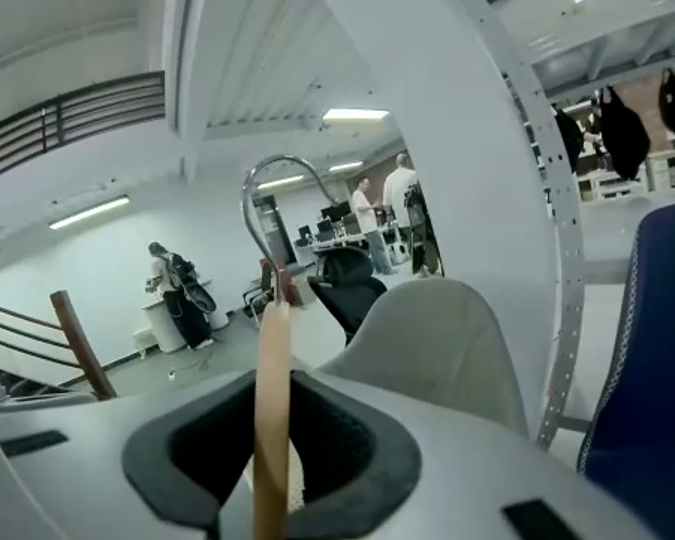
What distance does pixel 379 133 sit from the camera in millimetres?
4667

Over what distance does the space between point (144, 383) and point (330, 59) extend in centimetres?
422.0

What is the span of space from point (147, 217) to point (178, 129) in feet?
5.139

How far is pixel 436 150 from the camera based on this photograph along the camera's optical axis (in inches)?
15.92

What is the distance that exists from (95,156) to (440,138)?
126.43 inches

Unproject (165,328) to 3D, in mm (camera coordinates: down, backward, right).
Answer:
(842, -2467, -2307)

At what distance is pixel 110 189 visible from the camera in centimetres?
211.5

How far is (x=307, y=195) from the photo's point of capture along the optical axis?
560.6 centimetres

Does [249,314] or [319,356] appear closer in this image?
[319,356]

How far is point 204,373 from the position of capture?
198.5cm

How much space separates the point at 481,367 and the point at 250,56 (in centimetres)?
249.8

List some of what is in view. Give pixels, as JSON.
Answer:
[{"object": "metal hook", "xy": [249, 195]}, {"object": "wooden bar", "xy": [271, 455]}]

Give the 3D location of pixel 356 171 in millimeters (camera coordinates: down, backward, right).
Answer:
(-2371, -5284, 532)

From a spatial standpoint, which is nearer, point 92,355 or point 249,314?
point 92,355

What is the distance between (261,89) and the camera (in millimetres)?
1976

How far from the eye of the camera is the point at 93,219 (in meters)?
2.069

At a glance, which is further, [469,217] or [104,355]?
[104,355]

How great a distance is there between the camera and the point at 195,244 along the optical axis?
3.116 m
